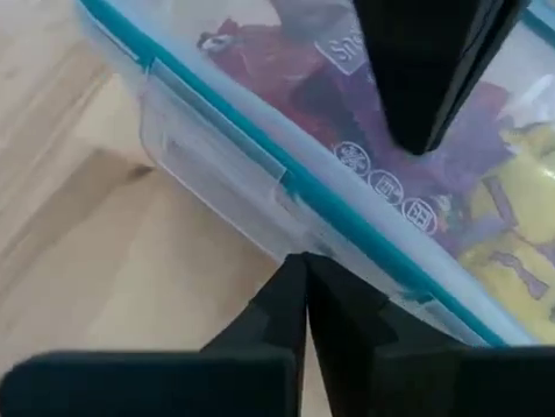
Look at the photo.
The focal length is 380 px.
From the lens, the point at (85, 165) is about 155 millimeters away.
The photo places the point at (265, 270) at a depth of 164 millimeters.
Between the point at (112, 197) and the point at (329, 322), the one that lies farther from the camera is the point at (112, 197).
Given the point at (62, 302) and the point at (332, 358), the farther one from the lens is the point at (62, 302).
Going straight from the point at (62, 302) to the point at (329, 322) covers 101 millimeters.
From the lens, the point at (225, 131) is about 96 millimeters away.
